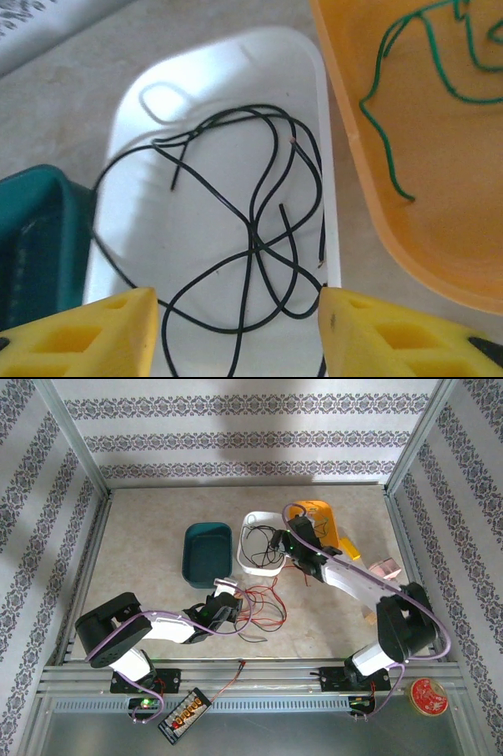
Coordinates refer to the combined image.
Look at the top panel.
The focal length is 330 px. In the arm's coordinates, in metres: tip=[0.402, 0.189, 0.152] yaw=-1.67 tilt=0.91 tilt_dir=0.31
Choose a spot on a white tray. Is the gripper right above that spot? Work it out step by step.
White tray: at (220, 46)
Spot straight below the gripper: (334, 303)
Gap right in the picture ≈ -0.048 m
Gap up in the picture ≈ 0.172 m
Picture right, in the arm's axes = (cos(yaw), sin(yaw)) = (cos(-1.67), sin(-1.67)) = (-0.099, -0.995)
Picture up, in the arm's axes = (-sin(yaw), cos(yaw)) = (0.995, -0.099)
Move = gap right · picture right + gap up · picture up = -0.048 · (-0.099, -0.995) + 0.172 · (0.995, -0.099) = (0.176, 0.031) m
Goal = tip + move = (0.402, 0.189) + (0.176, 0.031) = (0.578, 0.220) m
Length of the move = √(0.176² + 0.031²) = 0.179 m
Lined up (within 0.02 m)? 0.179 ≥ 0.02, so no
